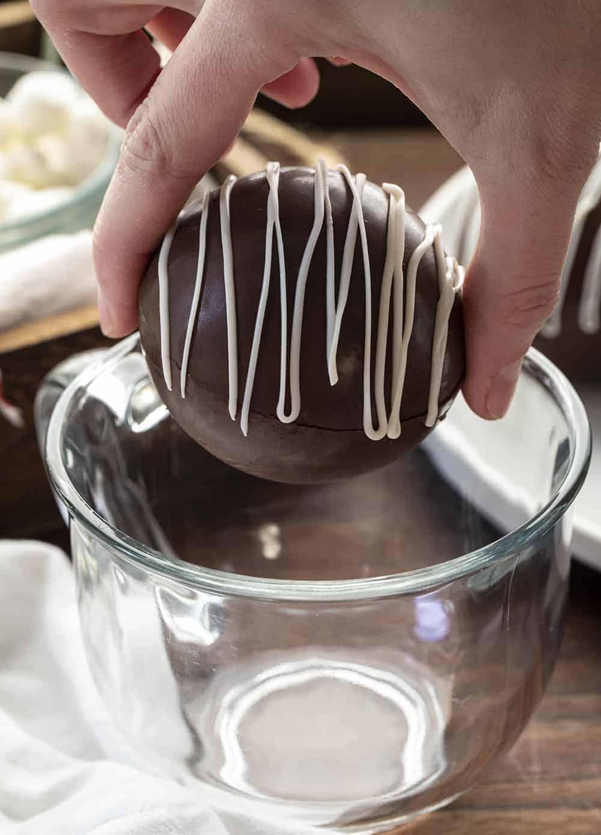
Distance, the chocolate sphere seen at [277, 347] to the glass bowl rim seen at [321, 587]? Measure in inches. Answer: 1.8 inches.
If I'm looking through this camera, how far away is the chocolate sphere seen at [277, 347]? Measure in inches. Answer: 12.3 inches.
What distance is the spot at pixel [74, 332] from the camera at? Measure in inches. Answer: 17.4 inches.
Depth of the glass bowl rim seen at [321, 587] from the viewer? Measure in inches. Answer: 12.3 inches.
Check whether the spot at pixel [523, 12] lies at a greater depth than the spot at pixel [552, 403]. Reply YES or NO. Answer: NO.
